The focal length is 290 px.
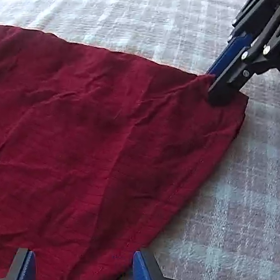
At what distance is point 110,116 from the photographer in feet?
0.707

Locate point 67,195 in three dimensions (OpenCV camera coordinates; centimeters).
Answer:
(-4.6, 3.5, 17.8)

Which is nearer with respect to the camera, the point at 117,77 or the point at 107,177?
the point at 107,177

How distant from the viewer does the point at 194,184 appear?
0.629ft

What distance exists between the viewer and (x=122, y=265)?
0.510 ft

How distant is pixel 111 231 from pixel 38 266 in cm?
4.9

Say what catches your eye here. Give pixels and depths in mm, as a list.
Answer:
- crumpled dark-red knit garment [60,147]: 200 mm

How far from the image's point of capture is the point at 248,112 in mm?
242

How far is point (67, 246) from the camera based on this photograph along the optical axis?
0.522ft

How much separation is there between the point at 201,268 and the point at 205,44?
23.2 centimetres

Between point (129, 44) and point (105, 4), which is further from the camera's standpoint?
point (105, 4)

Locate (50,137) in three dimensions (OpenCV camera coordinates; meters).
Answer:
(-0.065, -0.002, 0.205)

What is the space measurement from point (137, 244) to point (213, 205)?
59 millimetres

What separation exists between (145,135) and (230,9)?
0.887ft

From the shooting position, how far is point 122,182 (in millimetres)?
185

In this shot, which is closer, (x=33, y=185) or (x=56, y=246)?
(x=56, y=246)

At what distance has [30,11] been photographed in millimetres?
344

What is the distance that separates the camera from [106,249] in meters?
0.161
